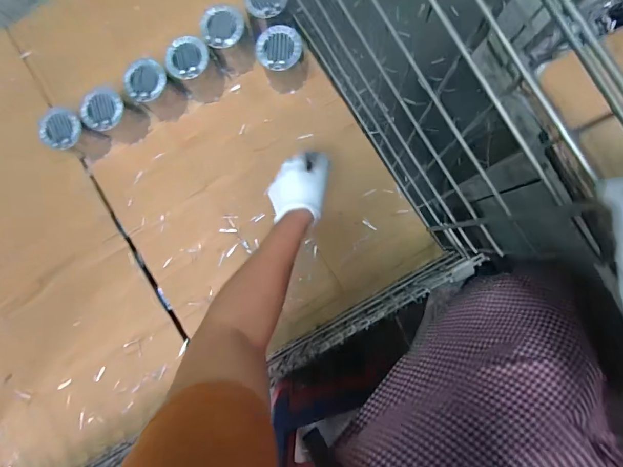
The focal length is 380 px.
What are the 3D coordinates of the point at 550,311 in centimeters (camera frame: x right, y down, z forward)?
(31.6, 10.2, 50.1)

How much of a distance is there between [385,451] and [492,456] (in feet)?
0.368

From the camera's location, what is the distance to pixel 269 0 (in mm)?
723

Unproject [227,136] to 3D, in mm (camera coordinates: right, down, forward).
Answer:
(-188, -216, 850)

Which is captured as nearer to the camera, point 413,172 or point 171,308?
point 171,308

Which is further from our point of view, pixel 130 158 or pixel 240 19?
pixel 130 158

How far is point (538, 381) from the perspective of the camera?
17.20 inches

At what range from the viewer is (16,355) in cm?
89.1

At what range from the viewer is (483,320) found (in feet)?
1.786

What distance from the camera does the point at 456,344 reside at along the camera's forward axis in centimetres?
54.6

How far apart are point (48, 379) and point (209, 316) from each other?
753 millimetres

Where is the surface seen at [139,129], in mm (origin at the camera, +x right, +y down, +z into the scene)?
(-378, -227, 832)

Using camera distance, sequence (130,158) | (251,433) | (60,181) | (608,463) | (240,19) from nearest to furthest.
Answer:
(251,433)
(608,463)
(240,19)
(130,158)
(60,181)

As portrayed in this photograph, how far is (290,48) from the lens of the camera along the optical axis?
2.358 ft

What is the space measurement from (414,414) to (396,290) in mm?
258

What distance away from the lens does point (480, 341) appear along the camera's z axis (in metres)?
0.520

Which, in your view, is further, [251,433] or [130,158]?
[130,158]

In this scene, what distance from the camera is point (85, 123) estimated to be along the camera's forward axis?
75.3 cm

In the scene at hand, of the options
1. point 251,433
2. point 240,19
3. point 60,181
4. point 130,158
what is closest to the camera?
point 251,433

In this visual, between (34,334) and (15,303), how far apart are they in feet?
0.290

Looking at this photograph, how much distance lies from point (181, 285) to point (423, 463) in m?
0.625

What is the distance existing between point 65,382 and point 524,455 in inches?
36.43

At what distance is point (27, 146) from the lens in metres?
1.058
